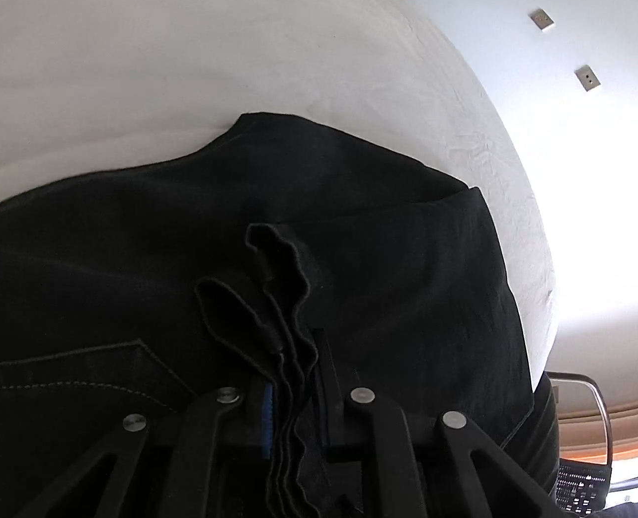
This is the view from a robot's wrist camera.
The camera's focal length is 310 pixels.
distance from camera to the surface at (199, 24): 0.151 m
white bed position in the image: (140, 37)
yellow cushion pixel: not in the image
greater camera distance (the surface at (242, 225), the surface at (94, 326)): the surface at (242, 225)
